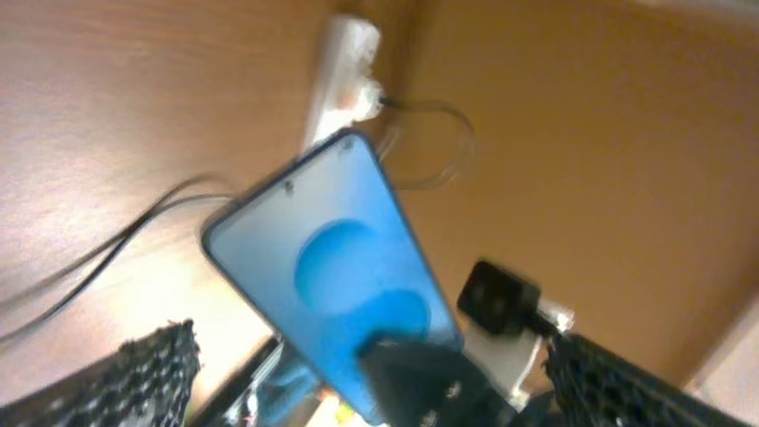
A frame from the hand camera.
In a straight line, how far is the close phone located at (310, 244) from the fingertips? Answer: about 7.0 cm
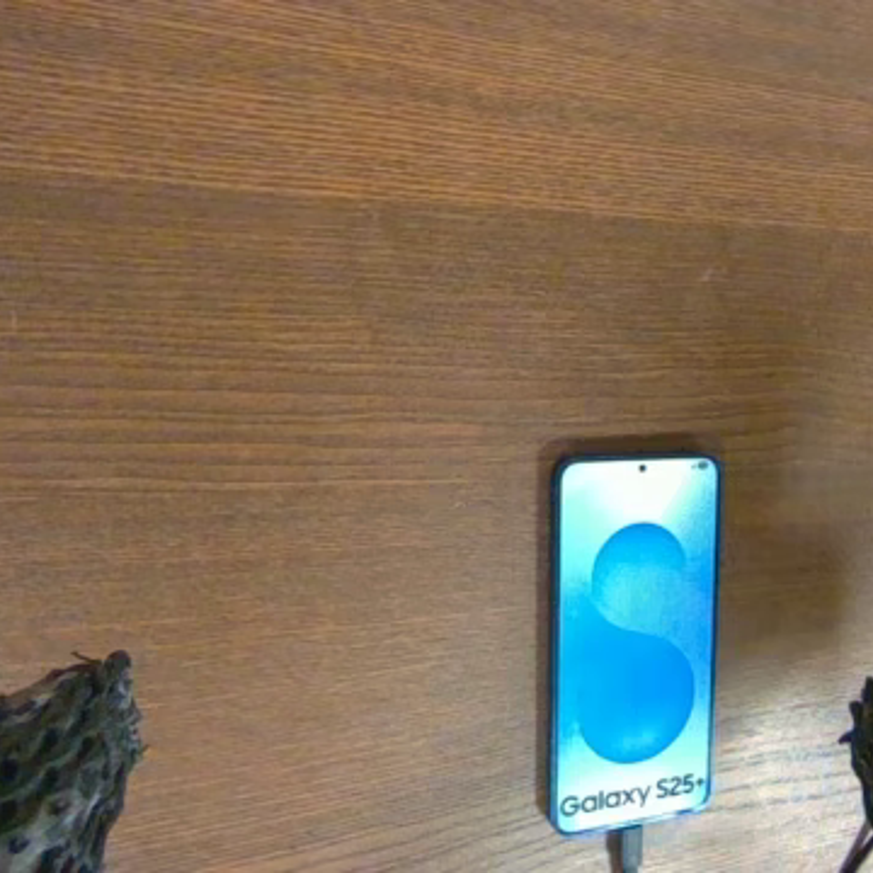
In a straight line, how far is the close phone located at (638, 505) from the fingertips? Answer: about 23.3 cm
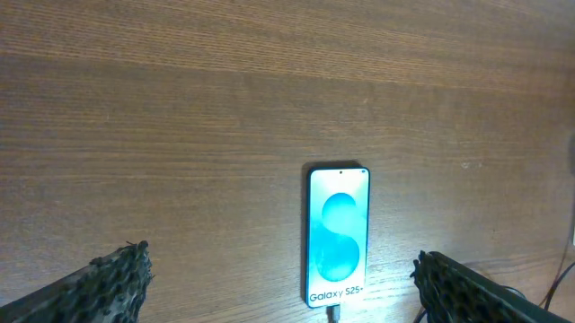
In a straight line, how far is the close phone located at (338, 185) from the fingertips? Answer: about 23.2 cm
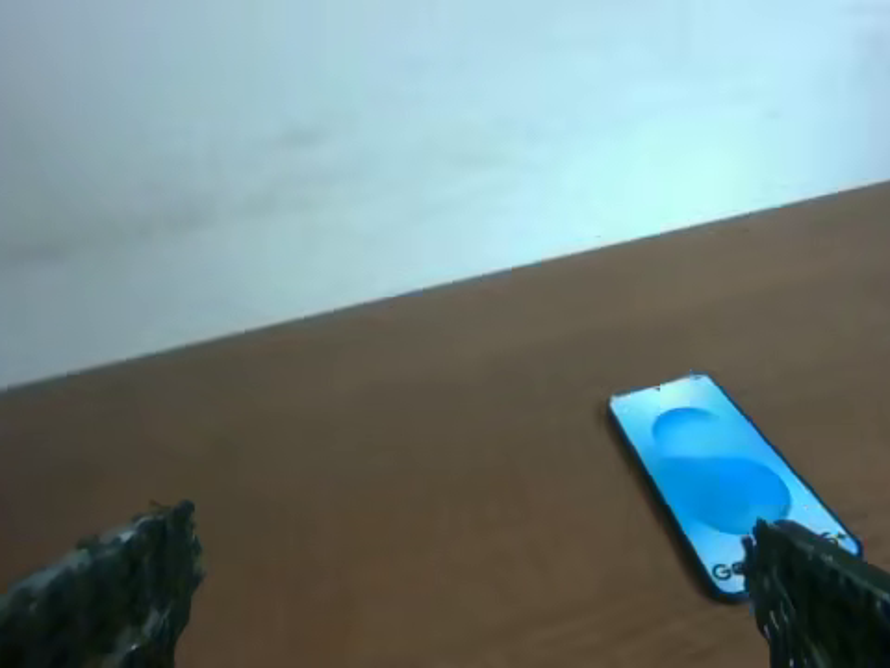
In a straight line, how far is the close phone from the fingertips? Answer: about 28.0 cm
